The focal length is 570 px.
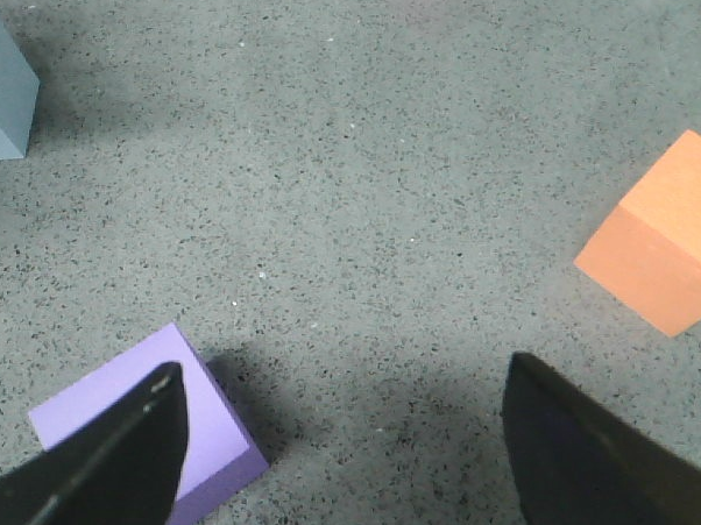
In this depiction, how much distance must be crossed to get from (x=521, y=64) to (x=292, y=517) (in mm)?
301

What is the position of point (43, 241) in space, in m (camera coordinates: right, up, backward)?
(-0.167, 0.012, -0.313)

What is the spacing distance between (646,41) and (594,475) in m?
0.387

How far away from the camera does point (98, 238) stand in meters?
0.315

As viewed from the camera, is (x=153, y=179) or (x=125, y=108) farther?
(x=125, y=108)

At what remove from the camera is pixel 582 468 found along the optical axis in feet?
0.282

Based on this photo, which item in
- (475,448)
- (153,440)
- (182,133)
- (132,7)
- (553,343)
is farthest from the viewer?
(132,7)

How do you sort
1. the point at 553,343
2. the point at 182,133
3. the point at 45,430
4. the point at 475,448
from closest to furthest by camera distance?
the point at 45,430 < the point at 475,448 < the point at 553,343 < the point at 182,133

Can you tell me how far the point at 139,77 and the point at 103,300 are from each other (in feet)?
0.503

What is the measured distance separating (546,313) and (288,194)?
0.507 feet

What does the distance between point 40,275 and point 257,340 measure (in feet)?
0.402

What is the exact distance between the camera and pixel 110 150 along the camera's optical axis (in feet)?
1.114

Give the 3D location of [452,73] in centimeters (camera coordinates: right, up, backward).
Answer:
(6.6, 12.2, -37.0)

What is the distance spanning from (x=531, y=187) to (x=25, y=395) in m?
0.287

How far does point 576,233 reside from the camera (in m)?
0.320

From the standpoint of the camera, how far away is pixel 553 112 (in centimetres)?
35.8

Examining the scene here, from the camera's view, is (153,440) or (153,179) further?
(153,179)

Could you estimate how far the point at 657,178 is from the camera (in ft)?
0.860

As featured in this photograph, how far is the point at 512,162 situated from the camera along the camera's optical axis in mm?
340

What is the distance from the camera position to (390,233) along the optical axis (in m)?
0.319

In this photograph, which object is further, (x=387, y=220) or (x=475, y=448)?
(x=387, y=220)

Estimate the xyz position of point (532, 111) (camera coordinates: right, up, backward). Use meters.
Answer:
(0.114, 0.094, -0.358)

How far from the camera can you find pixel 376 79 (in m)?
0.367
